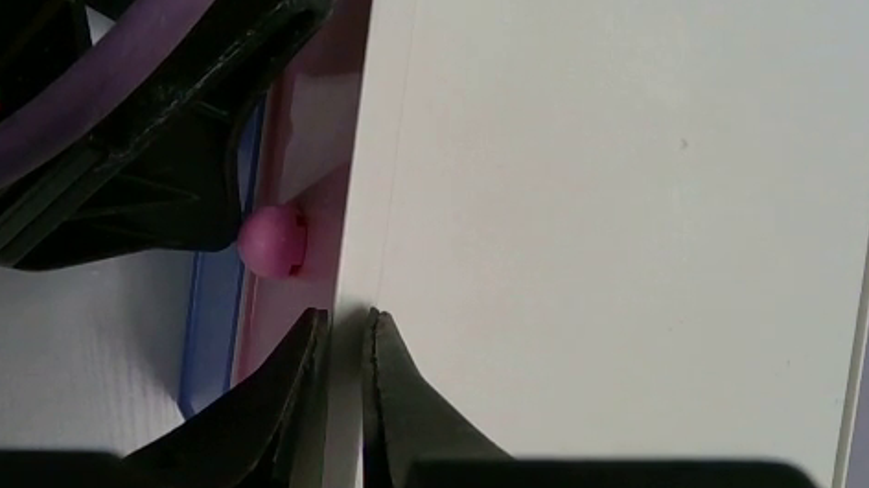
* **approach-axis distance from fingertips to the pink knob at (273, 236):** 1.0 inches
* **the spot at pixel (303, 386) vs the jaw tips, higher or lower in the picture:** lower
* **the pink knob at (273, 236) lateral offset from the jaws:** 0.7 inches to the left
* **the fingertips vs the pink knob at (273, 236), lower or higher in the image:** lower
